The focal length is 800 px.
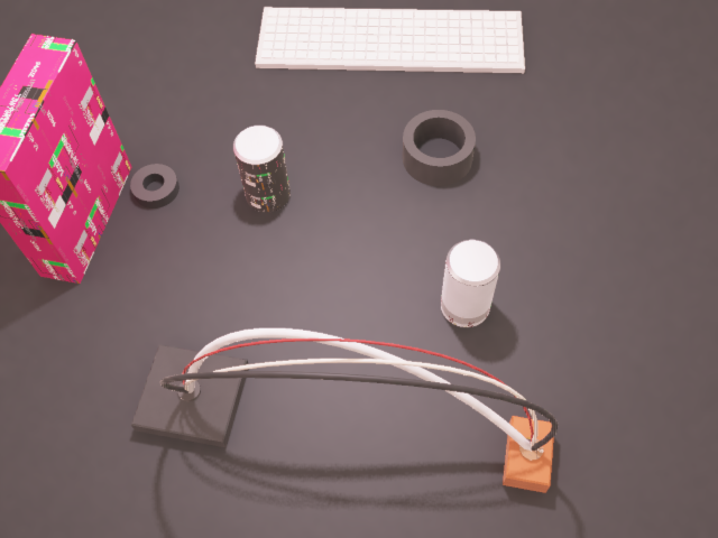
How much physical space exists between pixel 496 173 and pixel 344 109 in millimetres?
261

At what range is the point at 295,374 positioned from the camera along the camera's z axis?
2.537ft

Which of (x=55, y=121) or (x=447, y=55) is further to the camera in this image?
(x=447, y=55)

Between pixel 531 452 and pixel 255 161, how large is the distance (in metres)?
0.508

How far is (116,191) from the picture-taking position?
1180 millimetres

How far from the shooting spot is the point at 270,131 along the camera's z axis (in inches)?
42.91

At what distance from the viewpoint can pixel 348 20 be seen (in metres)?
1.341

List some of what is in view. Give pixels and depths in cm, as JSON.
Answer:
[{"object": "can", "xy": [263, 168], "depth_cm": 107.8}, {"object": "box", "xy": [56, 158], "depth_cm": 100.0}, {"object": "keyboard", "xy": [392, 39], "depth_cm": 131.7}]

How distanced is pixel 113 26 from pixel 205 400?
0.726 metres

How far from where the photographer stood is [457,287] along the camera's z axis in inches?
38.75

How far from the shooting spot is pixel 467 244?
99.1cm

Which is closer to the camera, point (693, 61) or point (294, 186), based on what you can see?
point (294, 186)

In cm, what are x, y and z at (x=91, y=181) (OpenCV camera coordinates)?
(-36.6, -12.0, 109.9)

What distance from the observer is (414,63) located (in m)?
1.293

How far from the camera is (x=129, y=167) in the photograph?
121.1 centimetres

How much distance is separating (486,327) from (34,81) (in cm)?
64.4

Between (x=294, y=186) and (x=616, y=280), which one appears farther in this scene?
(x=294, y=186)

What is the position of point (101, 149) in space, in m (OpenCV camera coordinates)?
(-0.356, -0.165, 1.113)
